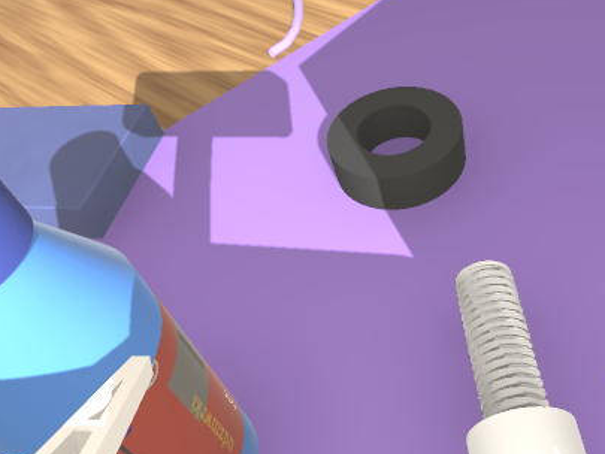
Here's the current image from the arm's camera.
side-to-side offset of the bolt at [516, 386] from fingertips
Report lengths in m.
0.037 right
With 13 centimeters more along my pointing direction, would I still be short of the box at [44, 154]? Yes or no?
yes
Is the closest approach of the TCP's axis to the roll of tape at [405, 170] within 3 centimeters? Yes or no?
yes
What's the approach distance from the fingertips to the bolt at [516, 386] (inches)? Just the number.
1.8
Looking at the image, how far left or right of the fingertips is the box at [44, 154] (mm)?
161 left
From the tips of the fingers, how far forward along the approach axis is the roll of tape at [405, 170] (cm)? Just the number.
13.9
